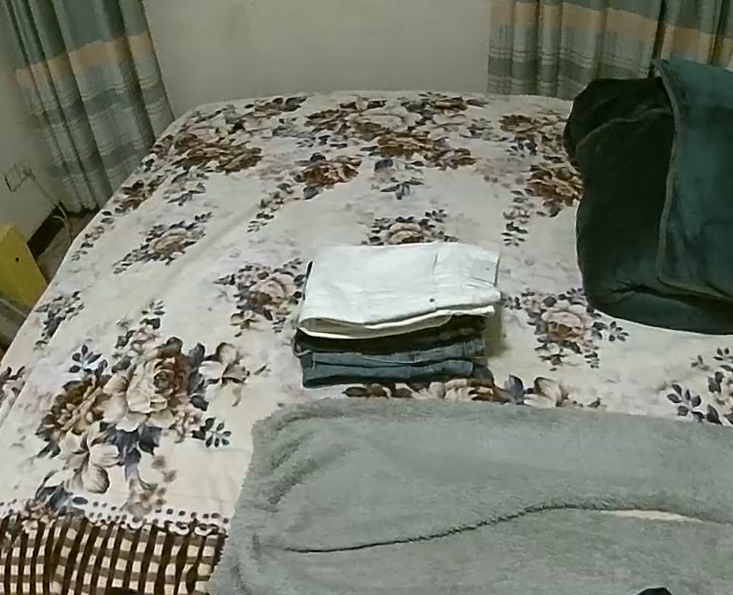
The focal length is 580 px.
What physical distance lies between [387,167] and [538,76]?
33.99 inches

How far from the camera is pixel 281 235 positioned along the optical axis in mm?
1306

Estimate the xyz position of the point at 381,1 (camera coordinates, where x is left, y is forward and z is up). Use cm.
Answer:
(-4.4, 194.4, 112.3)

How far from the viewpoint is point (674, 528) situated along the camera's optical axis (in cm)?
70.1

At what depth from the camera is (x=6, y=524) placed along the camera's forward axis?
2.570ft

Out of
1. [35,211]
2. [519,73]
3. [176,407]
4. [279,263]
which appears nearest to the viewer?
[176,407]

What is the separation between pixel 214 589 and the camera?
0.668 meters

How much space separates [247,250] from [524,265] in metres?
0.604

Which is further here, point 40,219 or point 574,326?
point 40,219

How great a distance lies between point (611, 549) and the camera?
0.694 metres

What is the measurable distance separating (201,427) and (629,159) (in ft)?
3.312

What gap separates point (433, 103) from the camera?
1.817 m

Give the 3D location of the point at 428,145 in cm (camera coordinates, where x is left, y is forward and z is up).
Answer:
(-16.9, 158.7, 43.6)

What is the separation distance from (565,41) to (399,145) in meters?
0.843

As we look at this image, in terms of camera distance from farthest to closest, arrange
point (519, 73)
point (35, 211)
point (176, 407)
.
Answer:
1. point (35, 211)
2. point (519, 73)
3. point (176, 407)

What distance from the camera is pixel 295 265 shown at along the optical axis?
4.004 feet

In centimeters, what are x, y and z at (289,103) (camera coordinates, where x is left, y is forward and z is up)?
(26.7, 193.1, 69.1)

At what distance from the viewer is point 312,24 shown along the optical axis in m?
2.048

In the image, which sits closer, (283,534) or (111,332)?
(283,534)

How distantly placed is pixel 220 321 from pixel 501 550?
682 millimetres

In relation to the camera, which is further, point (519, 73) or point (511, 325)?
point (519, 73)

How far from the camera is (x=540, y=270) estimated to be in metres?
1.171

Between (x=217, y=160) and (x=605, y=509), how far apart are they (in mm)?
1400
